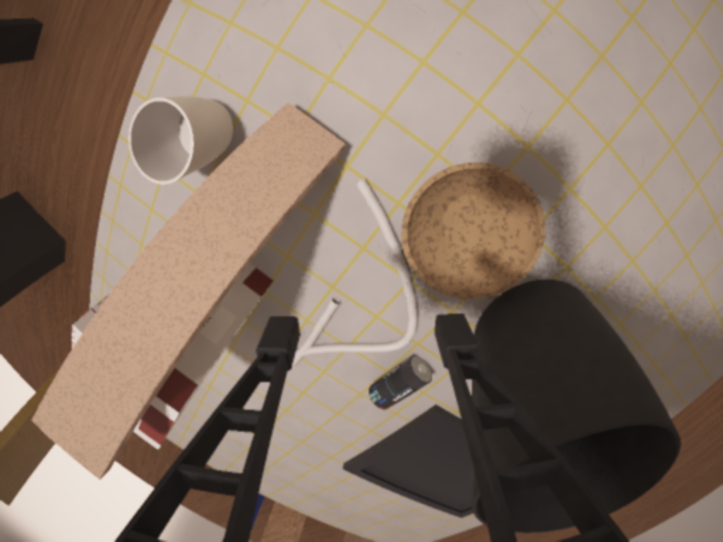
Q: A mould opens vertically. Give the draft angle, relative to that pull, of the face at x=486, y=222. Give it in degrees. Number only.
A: 90
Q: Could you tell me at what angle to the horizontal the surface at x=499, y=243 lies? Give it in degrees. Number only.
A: 35
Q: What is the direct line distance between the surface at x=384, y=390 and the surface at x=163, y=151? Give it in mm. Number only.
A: 244
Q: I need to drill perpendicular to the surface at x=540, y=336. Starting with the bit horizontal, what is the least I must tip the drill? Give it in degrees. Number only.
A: 4
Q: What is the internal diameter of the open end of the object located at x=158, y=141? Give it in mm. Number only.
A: 49
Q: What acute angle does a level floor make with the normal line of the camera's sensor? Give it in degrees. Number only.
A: 60
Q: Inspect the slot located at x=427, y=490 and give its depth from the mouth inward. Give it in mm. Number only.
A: 4
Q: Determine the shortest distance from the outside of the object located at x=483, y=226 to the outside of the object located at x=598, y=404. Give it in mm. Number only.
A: 14
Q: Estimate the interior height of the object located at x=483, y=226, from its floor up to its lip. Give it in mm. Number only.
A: 24
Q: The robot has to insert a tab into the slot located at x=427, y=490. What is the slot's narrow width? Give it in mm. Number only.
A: 46
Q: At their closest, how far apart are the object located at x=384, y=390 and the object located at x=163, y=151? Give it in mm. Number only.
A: 204
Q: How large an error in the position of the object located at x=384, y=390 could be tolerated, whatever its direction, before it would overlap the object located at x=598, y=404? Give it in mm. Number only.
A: 36
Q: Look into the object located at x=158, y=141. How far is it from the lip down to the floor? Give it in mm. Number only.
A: 47
